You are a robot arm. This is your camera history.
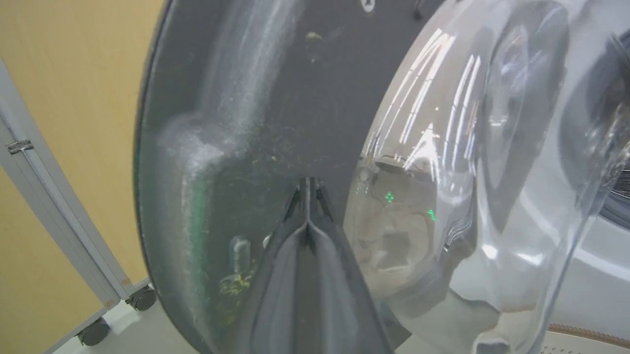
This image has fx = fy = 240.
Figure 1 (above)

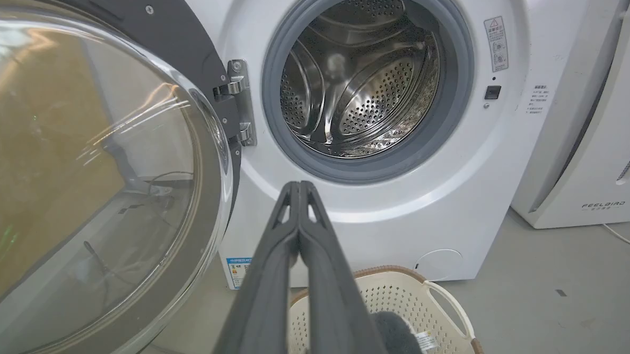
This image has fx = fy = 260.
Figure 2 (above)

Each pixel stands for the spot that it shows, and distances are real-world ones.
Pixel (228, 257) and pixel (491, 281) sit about 66.0cm from each other.
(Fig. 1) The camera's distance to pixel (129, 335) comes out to 59.3cm.
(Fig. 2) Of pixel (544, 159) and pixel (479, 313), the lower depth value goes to pixel (479, 313).
